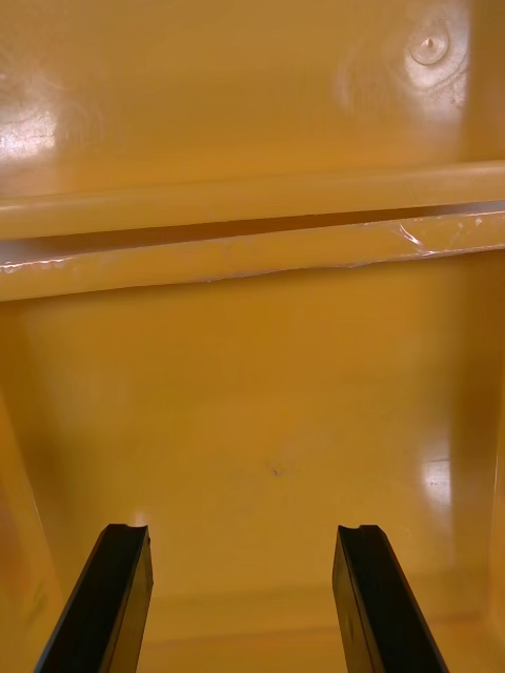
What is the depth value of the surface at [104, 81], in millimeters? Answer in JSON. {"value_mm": 200}
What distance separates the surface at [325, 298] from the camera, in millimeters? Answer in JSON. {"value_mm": 232}
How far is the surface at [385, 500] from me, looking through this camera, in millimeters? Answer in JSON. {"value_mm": 270}
